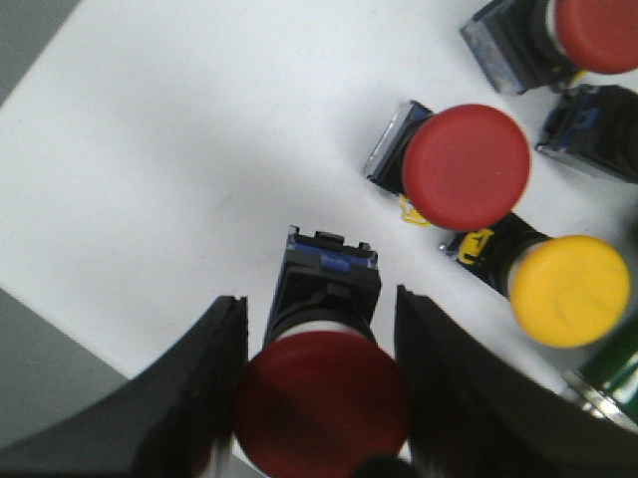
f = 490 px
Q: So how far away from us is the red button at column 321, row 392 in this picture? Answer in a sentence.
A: The depth of the red button at column 321, row 392 is 10.2 cm.
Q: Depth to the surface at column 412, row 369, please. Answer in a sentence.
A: Seen from the camera, the surface at column 412, row 369 lies at a depth of 11.3 cm.
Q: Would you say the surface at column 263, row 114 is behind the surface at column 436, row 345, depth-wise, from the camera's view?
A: Yep.
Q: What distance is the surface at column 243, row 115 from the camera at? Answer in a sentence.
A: Measured from the camera, the surface at column 243, row 115 is 21.2 cm away.
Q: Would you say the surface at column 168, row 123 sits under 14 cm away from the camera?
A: Nope.
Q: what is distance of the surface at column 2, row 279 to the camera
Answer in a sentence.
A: The camera sees the surface at column 2, row 279 at a depth of 21.9 cm.
